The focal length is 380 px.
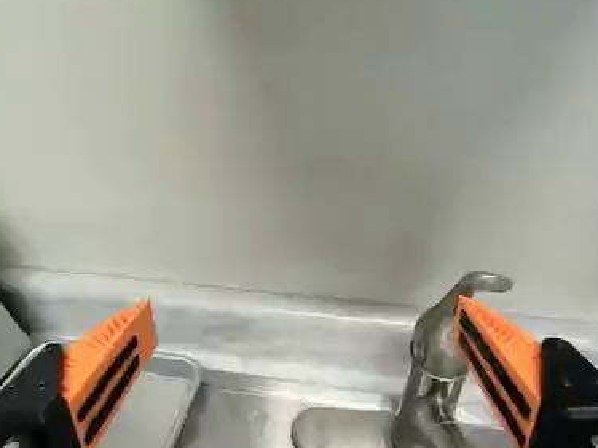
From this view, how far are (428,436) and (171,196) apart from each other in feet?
1.02

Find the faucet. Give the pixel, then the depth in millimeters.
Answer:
[423, 388], 307 millimeters

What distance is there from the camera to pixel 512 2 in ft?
0.81

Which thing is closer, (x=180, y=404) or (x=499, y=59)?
(x=499, y=59)

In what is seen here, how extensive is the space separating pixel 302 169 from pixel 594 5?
234 mm

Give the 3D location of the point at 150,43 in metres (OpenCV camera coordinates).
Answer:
(-0.118, -0.143, 0.302)

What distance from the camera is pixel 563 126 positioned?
0.29 metres

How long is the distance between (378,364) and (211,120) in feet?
1.08

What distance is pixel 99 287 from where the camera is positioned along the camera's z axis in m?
0.48

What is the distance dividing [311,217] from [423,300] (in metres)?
0.16

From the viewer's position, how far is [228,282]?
0.46 metres

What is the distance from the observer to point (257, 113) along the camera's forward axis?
0.32 meters

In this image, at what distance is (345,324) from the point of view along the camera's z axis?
0.43 metres

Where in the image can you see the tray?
[161,402]

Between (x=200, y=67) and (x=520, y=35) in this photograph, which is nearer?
(x=520, y=35)

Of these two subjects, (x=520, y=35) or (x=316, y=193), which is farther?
(x=316, y=193)

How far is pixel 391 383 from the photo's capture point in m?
0.46

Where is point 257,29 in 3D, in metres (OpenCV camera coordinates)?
(-0.031, -0.144, 0.281)

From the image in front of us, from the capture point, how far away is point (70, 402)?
11.8cm
